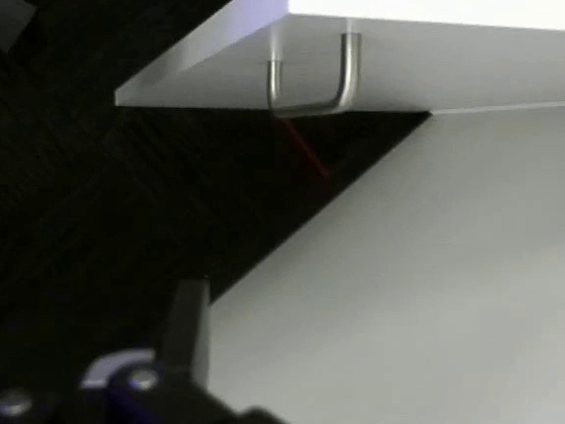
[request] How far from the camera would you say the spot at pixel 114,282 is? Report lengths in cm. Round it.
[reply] 118 centimetres or so.
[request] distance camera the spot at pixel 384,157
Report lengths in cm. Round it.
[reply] The spot at pixel 384,157 sits about 126 centimetres away.
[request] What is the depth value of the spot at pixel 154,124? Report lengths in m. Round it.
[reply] 1.17 metres, roughly.
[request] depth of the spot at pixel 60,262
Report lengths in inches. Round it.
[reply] That's 45 inches.
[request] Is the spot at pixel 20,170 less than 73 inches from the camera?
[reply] Yes.
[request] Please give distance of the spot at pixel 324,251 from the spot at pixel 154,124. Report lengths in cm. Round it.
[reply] 34 centimetres or so.
